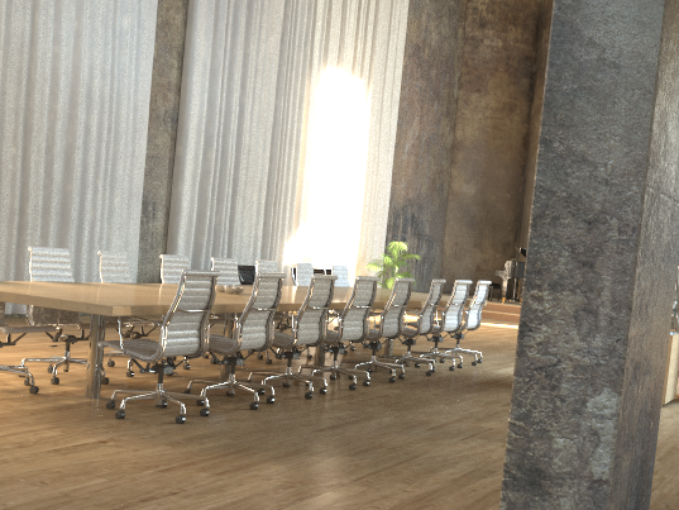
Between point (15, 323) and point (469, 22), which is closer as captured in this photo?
point (15, 323)

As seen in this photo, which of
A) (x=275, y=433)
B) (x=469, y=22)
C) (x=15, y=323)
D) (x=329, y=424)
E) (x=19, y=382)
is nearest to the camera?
(x=275, y=433)

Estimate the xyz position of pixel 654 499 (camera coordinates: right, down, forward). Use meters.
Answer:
(1.82, 1.41, 6.22)

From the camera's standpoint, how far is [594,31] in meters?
4.33

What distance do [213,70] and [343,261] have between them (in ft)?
19.1

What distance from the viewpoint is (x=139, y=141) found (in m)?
15.5

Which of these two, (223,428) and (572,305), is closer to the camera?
(572,305)

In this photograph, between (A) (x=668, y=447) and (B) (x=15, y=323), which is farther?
(B) (x=15, y=323)

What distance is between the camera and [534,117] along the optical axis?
27469mm

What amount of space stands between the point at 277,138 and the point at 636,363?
582 inches

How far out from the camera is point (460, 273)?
2724cm

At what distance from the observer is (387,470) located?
645cm

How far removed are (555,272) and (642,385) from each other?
734 mm

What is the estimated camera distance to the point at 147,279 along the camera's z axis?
1624cm

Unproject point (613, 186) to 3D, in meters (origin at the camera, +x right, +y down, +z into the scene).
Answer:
(1.07, -0.27, 4.28)

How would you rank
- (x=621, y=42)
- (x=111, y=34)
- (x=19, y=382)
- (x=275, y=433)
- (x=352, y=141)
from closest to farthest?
(x=621, y=42), (x=275, y=433), (x=19, y=382), (x=111, y=34), (x=352, y=141)

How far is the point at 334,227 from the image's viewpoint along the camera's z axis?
2121 cm

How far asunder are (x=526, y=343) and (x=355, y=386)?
562 cm

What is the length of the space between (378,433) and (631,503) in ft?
10.3

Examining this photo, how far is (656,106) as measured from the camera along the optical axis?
4.26 metres

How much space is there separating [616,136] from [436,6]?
21694mm

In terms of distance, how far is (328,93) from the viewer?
67.4 feet

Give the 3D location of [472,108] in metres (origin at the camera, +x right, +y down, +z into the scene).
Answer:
(3.24, -3.55, 27.19)
